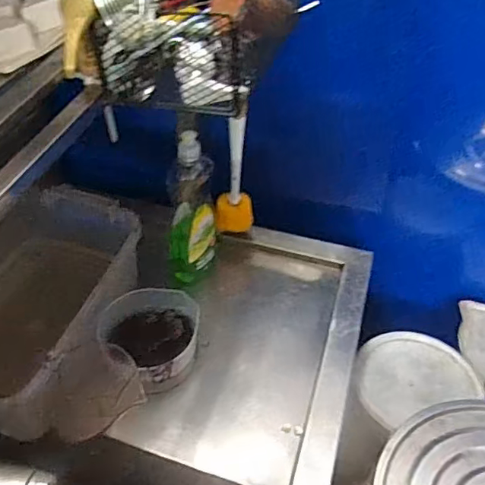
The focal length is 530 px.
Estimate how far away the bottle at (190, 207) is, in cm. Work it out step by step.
Endpoints: (193, 128), (193, 284)
Physical span ≈ 24.6 cm
Apparent span = 284 − 128 = 156 px
Depth = focal length × physical span / apparent span = 530 × 24.6 / 156 = 83.6 cm
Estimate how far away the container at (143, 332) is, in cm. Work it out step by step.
Endpoints: (148, 287), (148, 394)
Physical span ≈ 15.7 cm
Apparent span = 394 − 287 = 107 px
Depth = focal length × physical span / apparent span = 530 × 15.7 / 107 = 77.8 cm
